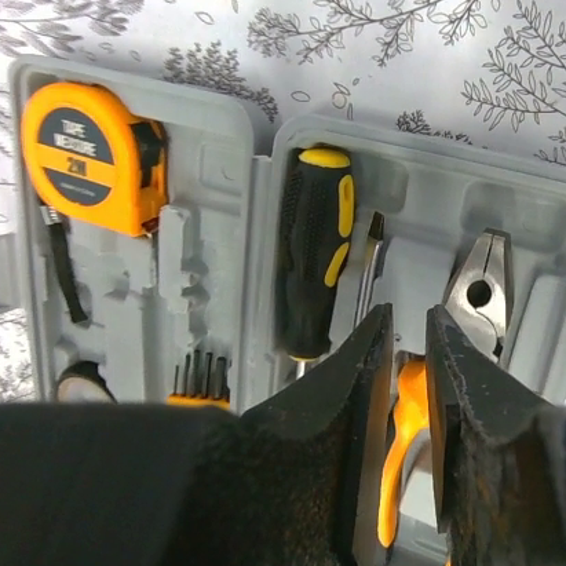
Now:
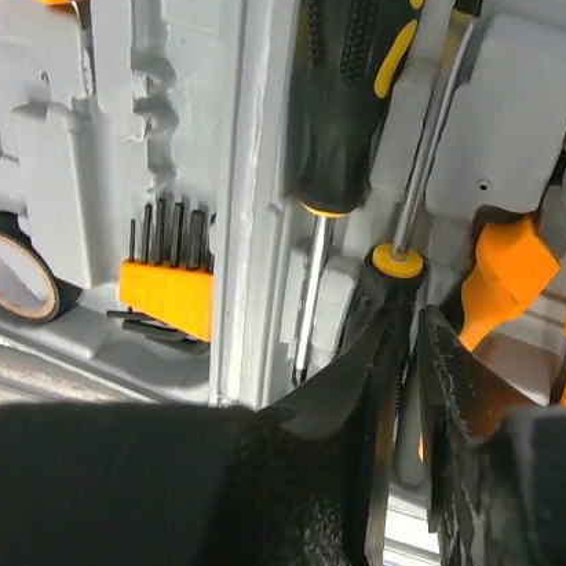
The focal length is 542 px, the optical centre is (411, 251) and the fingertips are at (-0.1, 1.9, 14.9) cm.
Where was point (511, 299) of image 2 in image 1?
[421, 413]
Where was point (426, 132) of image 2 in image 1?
[359, 307]
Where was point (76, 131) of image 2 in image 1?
[143, 308]
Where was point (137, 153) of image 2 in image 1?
[182, 321]
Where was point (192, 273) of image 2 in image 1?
[216, 402]
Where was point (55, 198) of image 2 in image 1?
[126, 352]
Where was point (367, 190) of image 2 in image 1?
[327, 343]
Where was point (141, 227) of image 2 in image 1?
[182, 370]
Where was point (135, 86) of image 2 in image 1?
[183, 280]
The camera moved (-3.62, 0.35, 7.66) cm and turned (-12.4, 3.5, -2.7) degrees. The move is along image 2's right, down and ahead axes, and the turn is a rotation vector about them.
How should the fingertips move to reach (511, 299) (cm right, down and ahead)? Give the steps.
Same point in image 1: (421, 413)
Lens distortion: small
With the camera's turn undone = (421, 413) rotated by (12.4, -3.5, 2.7) degrees = (383, 291)
Disparity in x = 383 - 511 = -128 px
Pixels from centre = 383 - 411 = -28 px
Depth = (focal length · move right - pixels from centre · move ahead) / disparity = (542 · (-3.62) - (-28) · 7.66) / (-128) = (-1962.04 - (-214.48)) / (-128) = -1747.56 / (-128) = 13.7 cm
Right of the camera = (x - centre x) · depth / focal length = (511 - 411) · 13.7 / 542 = 2.5 cm
Down from the camera = (y - centre y) · depth / focal length = (299 - 251) · 13.7 / 542 = 1.2 cm
Offset = (right, down, depth) - fingertips = (2.5, 1.2, 13.7) - (-0.1, 1.9, 14.9) = (2.6, -0.7, -1.2) cm
Would the fingertips close on that exact spot? maybe
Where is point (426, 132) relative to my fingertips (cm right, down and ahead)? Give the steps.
Same point in image 1: (359, 307)
Lens distortion: small
With the camera's turn undone = (359, 307) rotated by (12.4, -3.5, 2.7) degrees = (325, 186)
Disparity in x = 325 - 426 = -101 px
Pixels from centre = 325 - 411 = -86 px
Depth = (focal length · move right - pixels from centre · move ahead) / disparity = (542 · (-3.62) - (-86) · 7.66) / (-101) = (-1962.04 - (-658.76)) / (-101) = -1303.28 / (-101) = 12.9 cm
Right of the camera = (x - centre x) · depth / focal length = (426 - 411) · 12.9 / 542 = 0.4 cm
Down from the camera = (y - centre y) · depth / focal length = (132 - 251) · 12.9 / 542 = -2.8 cm
Offset = (right, down, depth) - fingertips = (0.4, -2.8, 12.9) - (-0.1, 1.9, 14.9) = (0.5, -4.7, -2.0) cm
Would the fingertips close on that exact spot? no
